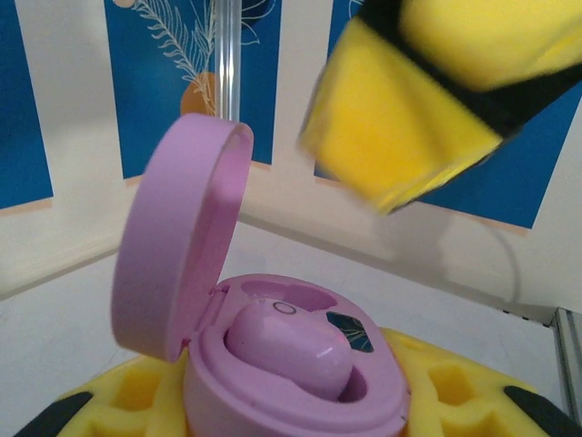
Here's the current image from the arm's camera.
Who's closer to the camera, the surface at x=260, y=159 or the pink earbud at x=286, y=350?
Of the surface at x=260, y=159 and the pink earbud at x=286, y=350, nearest the camera position is the pink earbud at x=286, y=350.
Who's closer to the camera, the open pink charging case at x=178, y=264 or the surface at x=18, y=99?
Of the open pink charging case at x=178, y=264 and the surface at x=18, y=99, nearest the camera position is the open pink charging case at x=178, y=264.
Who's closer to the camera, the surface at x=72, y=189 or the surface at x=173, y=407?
Of the surface at x=72, y=189 and the surface at x=173, y=407, nearest the camera position is the surface at x=173, y=407.
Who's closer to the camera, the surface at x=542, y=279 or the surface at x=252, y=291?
Of the surface at x=542, y=279 and the surface at x=252, y=291, nearest the camera position is the surface at x=252, y=291.
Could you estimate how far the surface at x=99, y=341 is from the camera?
Looking through the camera, the surface at x=99, y=341 is about 457 mm away.
